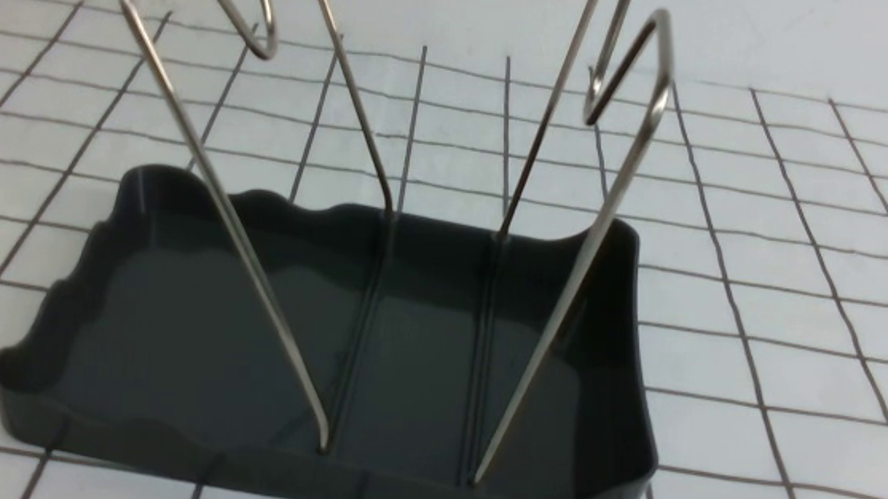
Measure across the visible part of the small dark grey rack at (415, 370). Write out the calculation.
Actual span ≈ 23.0 cm
Opposite edges: (90, 237), (635, 259)
Apparent span = √((635 - 90)² + (259 - 237)²) = 545 px
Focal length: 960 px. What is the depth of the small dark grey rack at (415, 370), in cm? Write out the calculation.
Distance = focal length · actual span / apparent span = 960 · 23.0 / 545 = 40.5 cm
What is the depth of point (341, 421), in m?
0.358
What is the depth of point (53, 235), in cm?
41.3
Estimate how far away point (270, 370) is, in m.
0.372
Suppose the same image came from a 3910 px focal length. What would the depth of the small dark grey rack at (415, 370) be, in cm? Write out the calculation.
Distance = focal length · actual span / apparent span = 3910 · 23.0 / 545 = 165.0 cm
